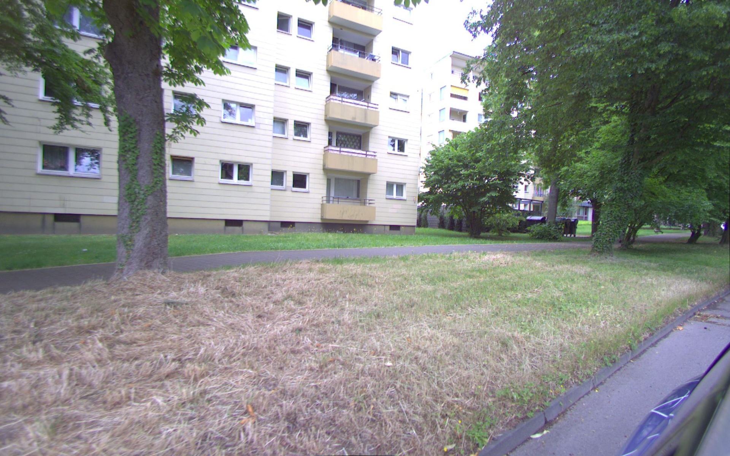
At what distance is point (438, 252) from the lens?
11.4 meters

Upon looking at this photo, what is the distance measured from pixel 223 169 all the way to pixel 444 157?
12.2 metres

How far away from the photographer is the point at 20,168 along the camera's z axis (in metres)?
13.7

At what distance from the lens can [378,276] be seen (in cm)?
644

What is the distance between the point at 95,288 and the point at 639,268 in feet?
36.8

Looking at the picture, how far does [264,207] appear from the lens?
17.8 meters

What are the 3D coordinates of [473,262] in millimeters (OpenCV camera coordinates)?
(2787, 924, 9311)

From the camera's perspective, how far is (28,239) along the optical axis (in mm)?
12159

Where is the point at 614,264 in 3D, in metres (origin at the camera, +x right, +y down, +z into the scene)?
(6.53, 1.02, 9.71)

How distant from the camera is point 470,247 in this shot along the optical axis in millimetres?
14436

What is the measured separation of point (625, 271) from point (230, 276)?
27.6 feet

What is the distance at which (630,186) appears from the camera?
11330mm

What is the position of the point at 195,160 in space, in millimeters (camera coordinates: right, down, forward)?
(-7152, -2661, 16413)

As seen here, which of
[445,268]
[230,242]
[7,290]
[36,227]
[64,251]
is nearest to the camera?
[7,290]

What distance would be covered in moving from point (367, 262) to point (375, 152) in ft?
43.7

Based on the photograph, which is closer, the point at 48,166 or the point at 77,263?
the point at 77,263

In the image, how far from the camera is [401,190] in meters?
23.8

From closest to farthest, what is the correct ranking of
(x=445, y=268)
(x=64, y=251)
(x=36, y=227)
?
(x=445, y=268)
(x=64, y=251)
(x=36, y=227)

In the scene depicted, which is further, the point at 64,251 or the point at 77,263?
the point at 64,251

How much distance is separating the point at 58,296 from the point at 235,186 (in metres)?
13.1

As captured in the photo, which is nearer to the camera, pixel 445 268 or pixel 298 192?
pixel 445 268

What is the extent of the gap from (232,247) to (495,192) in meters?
13.8

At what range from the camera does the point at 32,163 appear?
1388 cm
